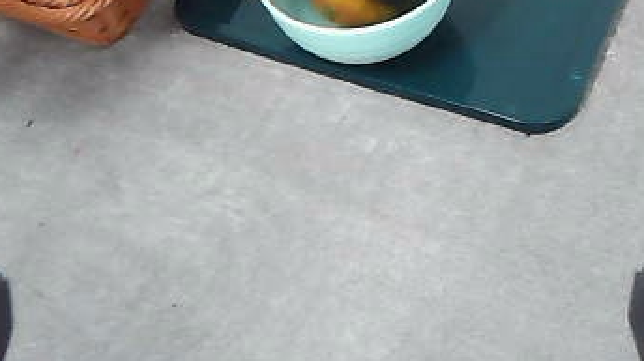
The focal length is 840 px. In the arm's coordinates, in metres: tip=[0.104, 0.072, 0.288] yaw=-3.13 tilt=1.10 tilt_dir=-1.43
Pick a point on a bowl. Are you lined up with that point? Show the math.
Bowl: at (425, 2)
Where the gripper would land if lowered straight down: below the picture
Error right in the picture ≈ 0.008 m
Error up in the picture ≈ 0.279 m
Picture right, in the arm's axes = (cos(yaw), sin(yaw)) = (cos(-3.13), sin(-3.13)) = (-1.000, -0.012)
Picture up, in the arm's axes = (-sin(yaw), cos(yaw)) = (0.012, -1.000)
Move = error right · picture right + error up · picture up = 0.008 · (-1.000, -0.012) + 0.279 · (0.012, -1.000) = (-0.005, -0.279) m
Target = tip + move = (0.104, 0.072) + (-0.005, -0.279) = (0.099, -0.207) m
Length of the move = √((-0.005)² + (-0.279)²) = 0.279 m
Lined up (within 0.02 m)? 0.279 ≥ 0.02, so no
